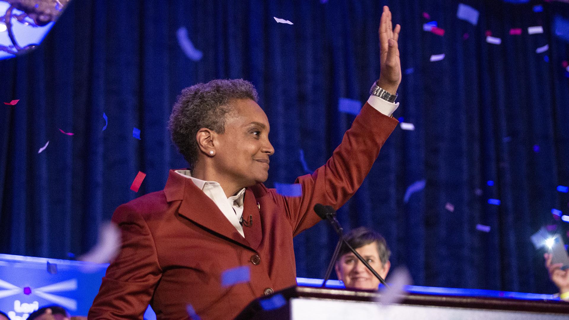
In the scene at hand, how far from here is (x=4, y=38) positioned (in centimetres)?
387

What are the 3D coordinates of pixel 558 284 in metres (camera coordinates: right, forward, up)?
(1.31, 5.41, -0.60)

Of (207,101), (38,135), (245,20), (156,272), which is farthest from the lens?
(245,20)

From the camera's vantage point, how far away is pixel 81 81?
5.43 meters

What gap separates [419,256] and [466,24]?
5.52 feet

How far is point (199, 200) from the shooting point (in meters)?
2.95

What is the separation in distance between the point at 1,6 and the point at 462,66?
12.1 ft

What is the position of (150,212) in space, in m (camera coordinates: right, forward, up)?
(-0.34, 2.85, -0.13)

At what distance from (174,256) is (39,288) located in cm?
194

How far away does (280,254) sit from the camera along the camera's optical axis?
2.97m

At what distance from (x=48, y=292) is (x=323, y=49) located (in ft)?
8.08

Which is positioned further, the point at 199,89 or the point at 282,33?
the point at 282,33

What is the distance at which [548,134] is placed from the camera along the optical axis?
695 cm

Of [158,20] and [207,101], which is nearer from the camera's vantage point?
[207,101]

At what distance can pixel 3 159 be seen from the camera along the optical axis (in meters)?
4.97

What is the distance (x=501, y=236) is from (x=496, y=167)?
43 centimetres

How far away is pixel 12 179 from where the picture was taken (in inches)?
199

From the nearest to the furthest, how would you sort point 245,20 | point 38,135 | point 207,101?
1. point 207,101
2. point 38,135
3. point 245,20

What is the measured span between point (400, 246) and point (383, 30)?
3126 millimetres

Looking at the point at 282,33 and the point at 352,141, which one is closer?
the point at 352,141

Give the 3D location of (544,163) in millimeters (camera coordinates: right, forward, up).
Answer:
(1582, 6871, -21)

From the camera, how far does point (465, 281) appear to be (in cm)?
630

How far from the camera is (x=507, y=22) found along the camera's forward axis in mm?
7164
